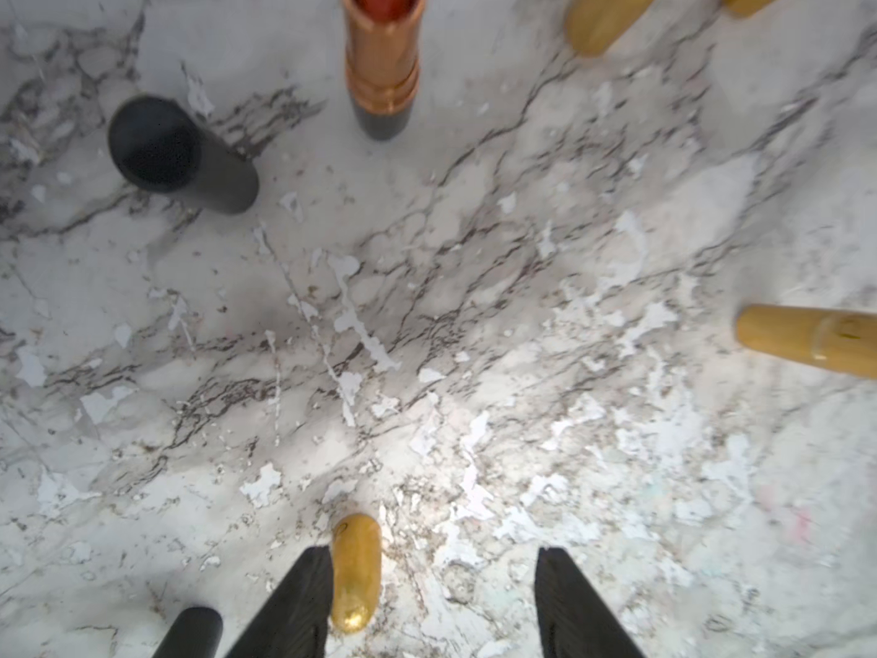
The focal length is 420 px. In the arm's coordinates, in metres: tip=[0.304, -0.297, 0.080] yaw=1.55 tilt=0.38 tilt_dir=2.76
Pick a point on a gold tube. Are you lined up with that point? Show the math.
Gold tube: pixel (793, 335)
Going straight down, the gripper lands at: (406, 451)
Gap right in the image ≈ 0.132 m
Gap up in the image ≈ 0.042 m
Image right, in the arm's axes = (cos(yaw), sin(yaw)) = (cos(1.55), sin(1.55)) = (0.021, 1.000)
Image up, in the arm's axes = (-sin(yaw), cos(yaw)) = (-1.000, 0.021)
Move = gap right × image right + gap up × image up = 0.132 × (0.021, 1.000) + 0.042 × (-1.000, 0.021) = (-0.039, 0.133) m
Goal = tip + move = (0.304, -0.297) + (-0.039, 0.133) = (0.265, -0.164) m
Length of the move = √((-0.039)² + 0.133²) = 0.139 m
Lined up (within 0.02 m)? 0.139 ≥ 0.02, so no
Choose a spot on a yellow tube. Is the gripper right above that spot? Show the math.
Yellow tube: pixel (356, 534)
Going straight down, the gripper lands at: (406, 451)
Gap right in the image ≈ -0.019 m
Gap up in the image ≈ -0.024 m
Image right, in the arm's axes = (cos(yaw), sin(yaw)) = (cos(1.55), sin(1.55)) = (0.021, 1.000)
Image up, in the arm's axes = (-sin(yaw), cos(yaw)) = (-1.000, 0.021)
Move = gap right × image right + gap up × image up = -0.019 × (0.021, 1.000) + (-0.024) × (-1.000, 0.021) = (0.024, -0.020) m
Goal = tip + move = (0.304, -0.297) + (0.024, -0.020) = (0.328, -0.317) m
Length of the move = √(0.024² + (-0.020)²) = 0.031 m
Lined up (within 0.02 m)? 0.031 ≥ 0.02, so no
